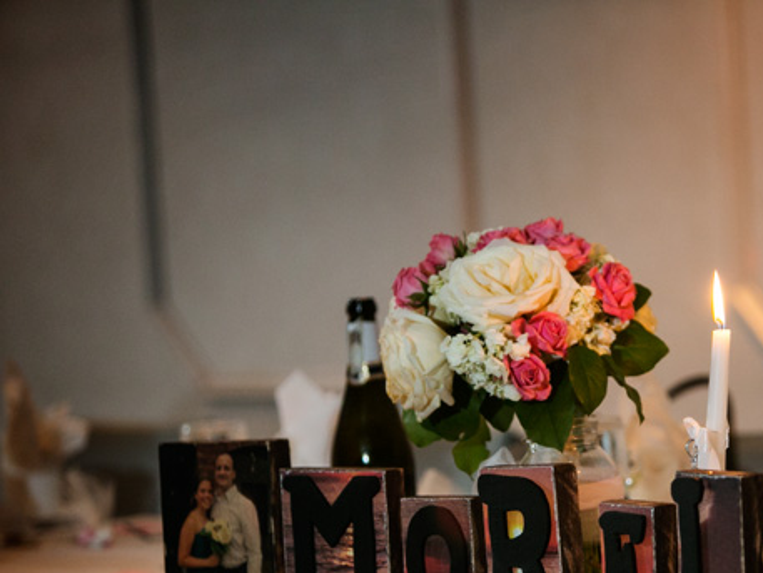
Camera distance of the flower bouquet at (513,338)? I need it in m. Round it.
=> 1.4 metres
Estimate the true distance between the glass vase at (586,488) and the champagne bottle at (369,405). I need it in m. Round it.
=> 0.3 metres
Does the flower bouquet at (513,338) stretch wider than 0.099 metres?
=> yep
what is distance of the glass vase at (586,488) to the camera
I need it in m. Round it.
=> 1.5 metres
